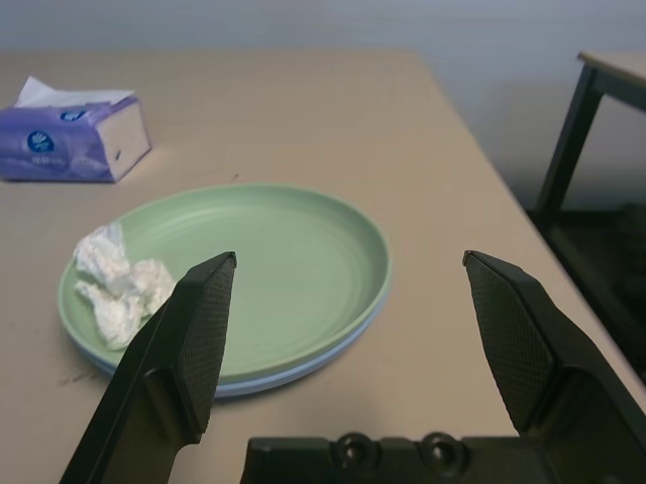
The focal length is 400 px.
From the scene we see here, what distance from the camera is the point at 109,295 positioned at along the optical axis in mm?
247

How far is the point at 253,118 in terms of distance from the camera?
0.583 m

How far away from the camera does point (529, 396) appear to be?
87mm

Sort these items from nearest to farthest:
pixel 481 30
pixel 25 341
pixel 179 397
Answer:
1. pixel 179 397
2. pixel 25 341
3. pixel 481 30

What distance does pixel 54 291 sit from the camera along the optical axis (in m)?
0.289

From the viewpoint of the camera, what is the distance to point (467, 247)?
13.21 inches

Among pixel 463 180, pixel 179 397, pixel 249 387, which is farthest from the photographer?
pixel 463 180

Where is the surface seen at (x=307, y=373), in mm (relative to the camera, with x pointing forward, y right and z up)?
(225, -6, -75)

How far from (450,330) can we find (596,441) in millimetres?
196

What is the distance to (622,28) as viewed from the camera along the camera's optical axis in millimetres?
982

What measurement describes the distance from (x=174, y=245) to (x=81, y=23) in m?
1.084

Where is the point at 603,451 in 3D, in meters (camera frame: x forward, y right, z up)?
(0.071, 0.051, -0.038)

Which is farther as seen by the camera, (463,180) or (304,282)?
(463,180)

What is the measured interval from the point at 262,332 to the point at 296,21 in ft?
3.292

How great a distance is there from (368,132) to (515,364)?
48.6 cm

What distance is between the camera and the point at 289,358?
0.687 feet

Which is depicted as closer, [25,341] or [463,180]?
[25,341]

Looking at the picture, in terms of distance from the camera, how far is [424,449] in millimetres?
60

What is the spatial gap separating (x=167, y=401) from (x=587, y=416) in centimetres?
8.3

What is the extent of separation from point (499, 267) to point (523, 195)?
1.314 m

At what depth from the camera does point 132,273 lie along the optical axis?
0.831 ft

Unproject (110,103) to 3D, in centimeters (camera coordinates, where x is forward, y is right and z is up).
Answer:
(40.9, -21.6, 14.5)

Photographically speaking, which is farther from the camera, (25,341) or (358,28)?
(358,28)
